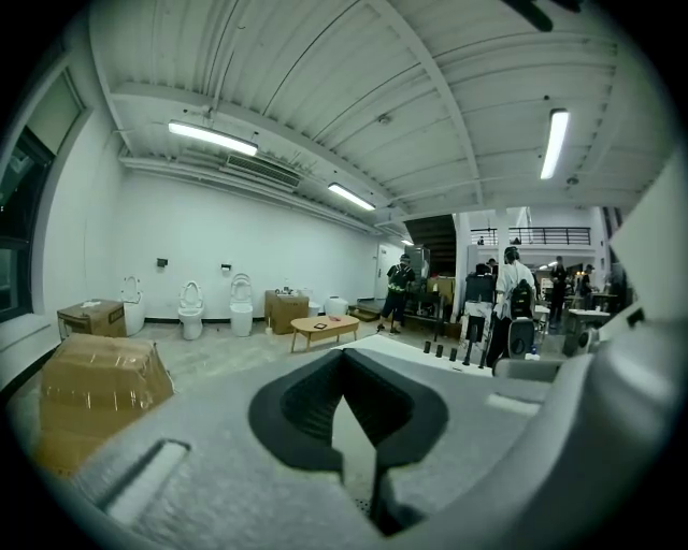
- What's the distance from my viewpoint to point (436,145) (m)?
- about 1.69m
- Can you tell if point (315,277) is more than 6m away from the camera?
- nope
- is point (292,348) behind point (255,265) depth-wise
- nope
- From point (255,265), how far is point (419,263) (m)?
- about 3.68m
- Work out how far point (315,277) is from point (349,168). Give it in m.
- about 2.55m
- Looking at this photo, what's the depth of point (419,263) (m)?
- about 3.74m
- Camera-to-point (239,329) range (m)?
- about 2.18m
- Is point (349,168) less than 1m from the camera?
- nope
